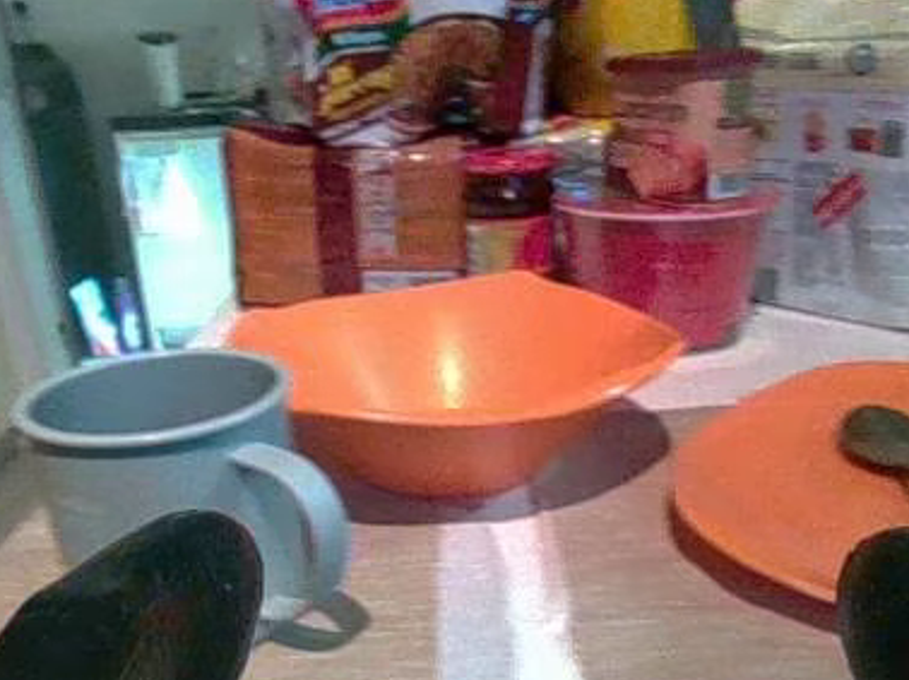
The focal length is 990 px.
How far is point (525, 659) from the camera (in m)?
0.308
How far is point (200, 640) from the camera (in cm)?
8.8
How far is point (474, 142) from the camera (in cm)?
62.8
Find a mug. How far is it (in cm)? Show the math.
Position in the image: (169, 457)
Endpoints: (59, 539), (295, 451)
Size in pixels = √((295 − 59)² + (539 − 451)²) = 252 px
True size ≈ 7.7 cm
Depth = focal length × true size ÷ size in pixels = 990 × 7.7 ÷ 252 = 30.2 cm
